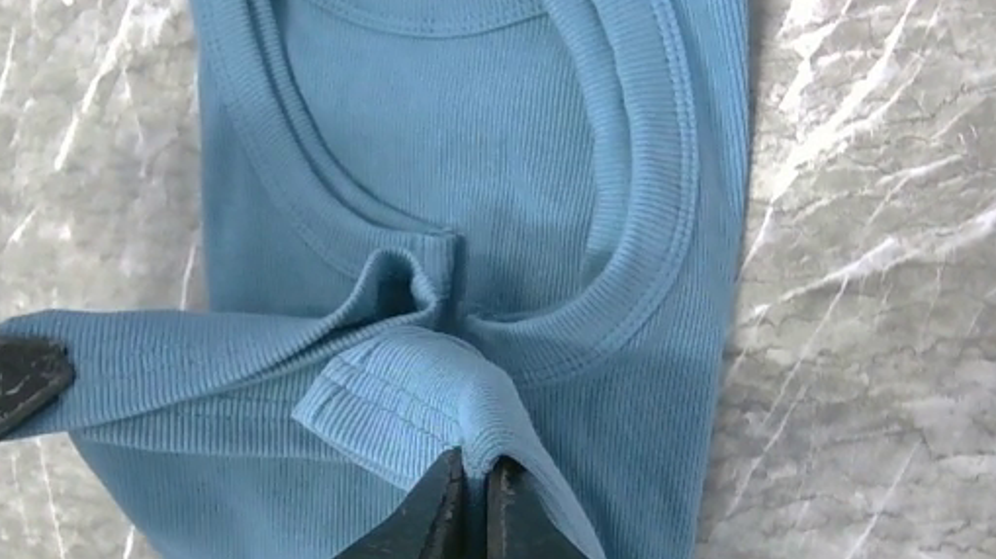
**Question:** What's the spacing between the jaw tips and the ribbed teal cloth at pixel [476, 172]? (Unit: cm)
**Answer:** 11.8

